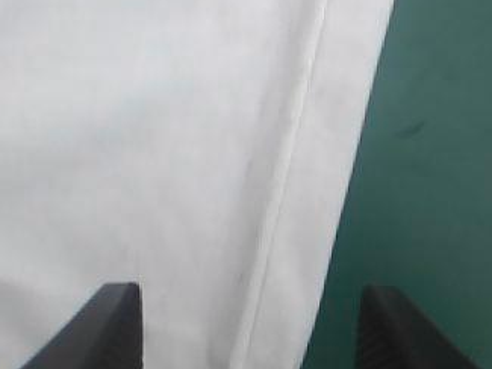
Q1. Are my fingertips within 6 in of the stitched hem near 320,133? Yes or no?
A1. Yes

